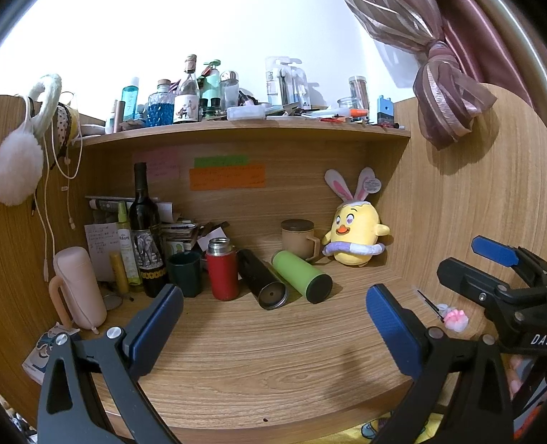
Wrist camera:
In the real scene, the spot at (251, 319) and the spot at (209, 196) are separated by 35.9 cm, point to point.
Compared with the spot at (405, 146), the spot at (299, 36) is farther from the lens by 8.1 cm.
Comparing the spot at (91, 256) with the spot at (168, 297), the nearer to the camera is the spot at (168, 297).
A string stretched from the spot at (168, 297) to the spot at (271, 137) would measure 49.5 cm.
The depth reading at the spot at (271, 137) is 52.0 cm.
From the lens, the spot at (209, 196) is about 59.6 cm away.
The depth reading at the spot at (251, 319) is 38.2 cm.
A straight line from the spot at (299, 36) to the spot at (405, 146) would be 49.8 cm long.
